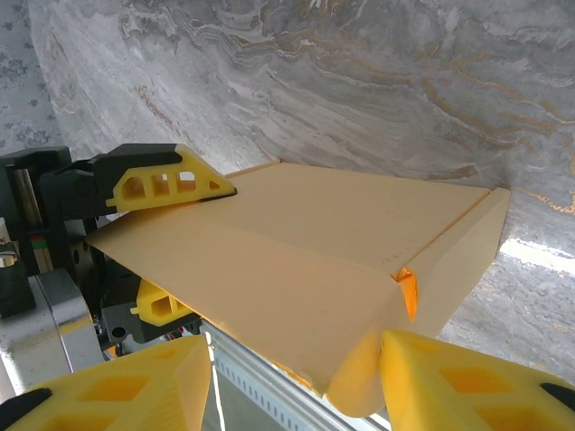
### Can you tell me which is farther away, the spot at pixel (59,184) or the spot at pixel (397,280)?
spot at pixel (59,184)

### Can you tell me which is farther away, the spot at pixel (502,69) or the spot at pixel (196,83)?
spot at pixel (196,83)

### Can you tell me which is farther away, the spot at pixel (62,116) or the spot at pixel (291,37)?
spot at pixel (62,116)

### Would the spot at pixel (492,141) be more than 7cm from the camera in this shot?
yes

